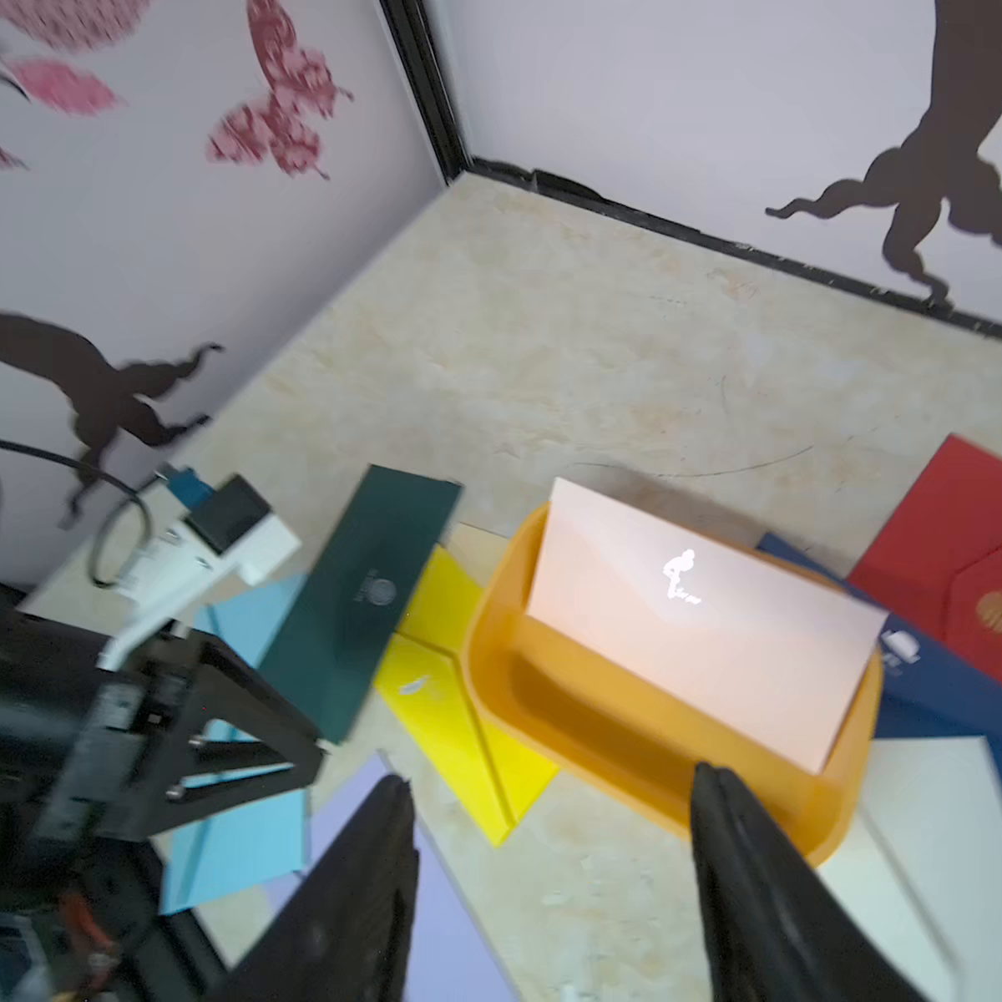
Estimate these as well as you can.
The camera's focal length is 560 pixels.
**Looking at the cream envelope near (737, 635), how wide is it? (Unit: cm) Just the number.**
10.9

**Estimate the actual length of the cream envelope near (737, 635). (Unit: cm) Just the number.**
21.8

**Looking at this photo, what's the depth of the navy envelope near (943, 697)? (Unit: cm) Just the number.**
36.5

